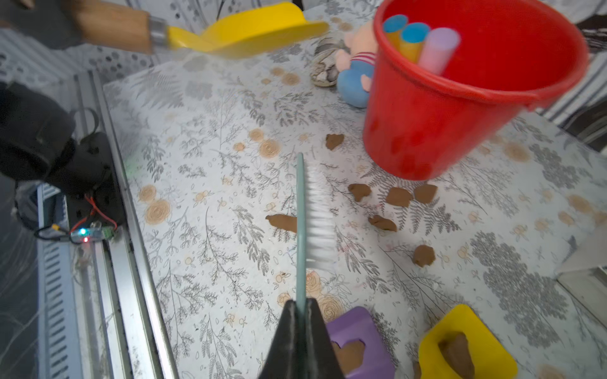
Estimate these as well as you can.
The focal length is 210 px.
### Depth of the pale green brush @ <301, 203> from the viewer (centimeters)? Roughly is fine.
Roughly 12 centimeters from the viewpoint.

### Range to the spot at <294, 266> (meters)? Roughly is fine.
Around 0.30 meters.

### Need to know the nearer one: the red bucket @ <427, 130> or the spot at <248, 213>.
The red bucket @ <427, 130> is closer to the camera.

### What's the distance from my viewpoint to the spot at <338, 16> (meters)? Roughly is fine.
Roughly 0.58 meters from the viewpoint.

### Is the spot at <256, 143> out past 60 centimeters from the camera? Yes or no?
no

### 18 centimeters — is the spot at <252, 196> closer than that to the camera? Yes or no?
no

